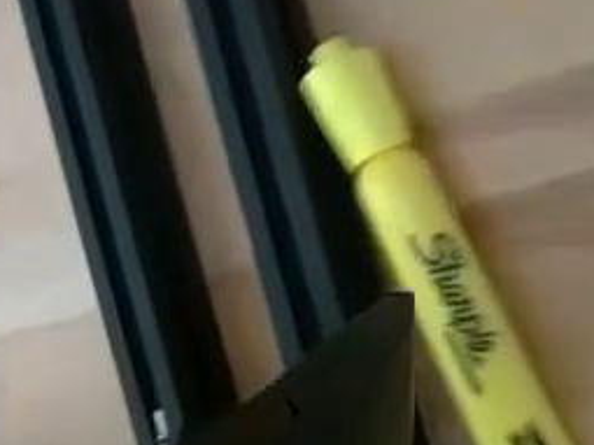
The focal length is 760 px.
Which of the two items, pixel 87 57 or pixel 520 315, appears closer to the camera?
pixel 520 315

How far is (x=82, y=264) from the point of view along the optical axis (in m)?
0.237

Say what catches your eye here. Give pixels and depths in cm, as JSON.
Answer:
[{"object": "yellow highlighter", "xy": [450, 332], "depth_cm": 16.6}]

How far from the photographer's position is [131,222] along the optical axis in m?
0.213

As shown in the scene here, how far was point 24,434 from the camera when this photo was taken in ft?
0.862

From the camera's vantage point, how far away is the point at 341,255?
7.06 inches

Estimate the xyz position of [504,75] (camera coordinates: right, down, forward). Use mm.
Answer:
(44, -31, 154)

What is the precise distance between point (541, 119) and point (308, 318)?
74mm

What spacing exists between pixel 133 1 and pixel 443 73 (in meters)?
0.097

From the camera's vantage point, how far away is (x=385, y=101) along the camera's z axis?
0.169 metres

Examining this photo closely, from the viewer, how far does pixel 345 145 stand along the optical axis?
0.175 metres

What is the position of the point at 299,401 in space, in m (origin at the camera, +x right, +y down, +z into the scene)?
(0.001, 0.017, 0.071)

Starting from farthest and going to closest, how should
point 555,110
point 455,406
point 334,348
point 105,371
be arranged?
point 105,371 > point 455,406 > point 555,110 > point 334,348

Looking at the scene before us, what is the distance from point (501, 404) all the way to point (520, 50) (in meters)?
0.077

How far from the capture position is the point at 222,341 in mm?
212

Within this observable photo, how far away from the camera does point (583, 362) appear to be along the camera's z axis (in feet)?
0.505

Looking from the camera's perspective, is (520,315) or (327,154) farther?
(327,154)

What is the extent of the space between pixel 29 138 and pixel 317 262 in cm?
11.0
